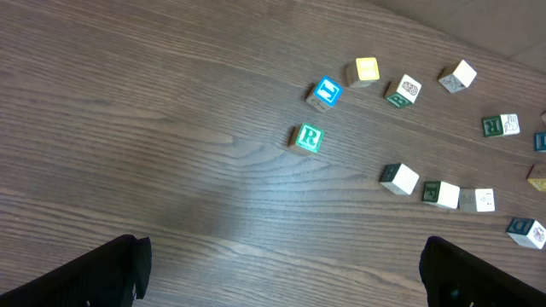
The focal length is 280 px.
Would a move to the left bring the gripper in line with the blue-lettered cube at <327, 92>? No.
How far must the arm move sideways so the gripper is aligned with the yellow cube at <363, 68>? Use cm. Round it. Right 12 cm.
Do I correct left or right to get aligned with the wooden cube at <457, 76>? Right.
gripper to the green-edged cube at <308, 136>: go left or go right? Right.
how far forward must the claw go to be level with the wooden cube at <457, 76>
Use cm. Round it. 33 cm.
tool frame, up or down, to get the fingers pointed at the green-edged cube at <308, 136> Down.
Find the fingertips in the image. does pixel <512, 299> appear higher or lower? Lower.
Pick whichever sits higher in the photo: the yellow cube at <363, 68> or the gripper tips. The yellow cube at <363, 68>.
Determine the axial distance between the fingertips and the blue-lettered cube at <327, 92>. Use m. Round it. 0.27 m.
